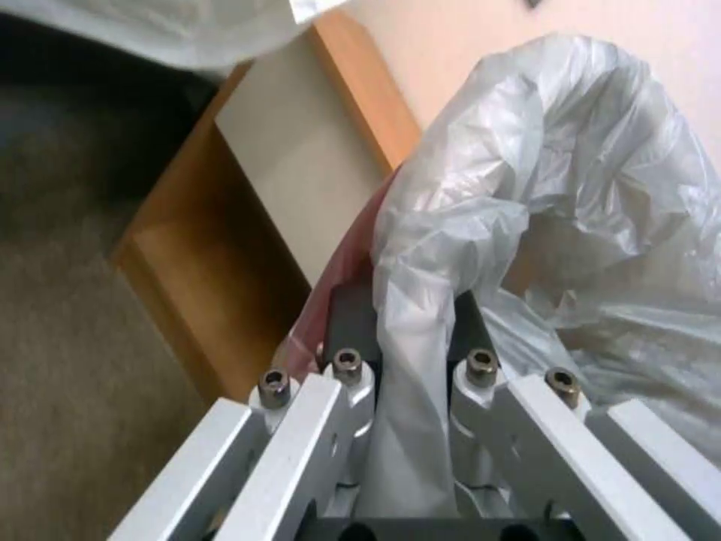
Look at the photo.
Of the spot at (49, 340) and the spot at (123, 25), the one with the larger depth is the spot at (49, 340).
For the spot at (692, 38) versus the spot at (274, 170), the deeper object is the spot at (692, 38).
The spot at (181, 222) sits 63.9 cm from the camera.
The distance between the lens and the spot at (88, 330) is 50.0 cm.
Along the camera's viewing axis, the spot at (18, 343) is 43.4 cm out.
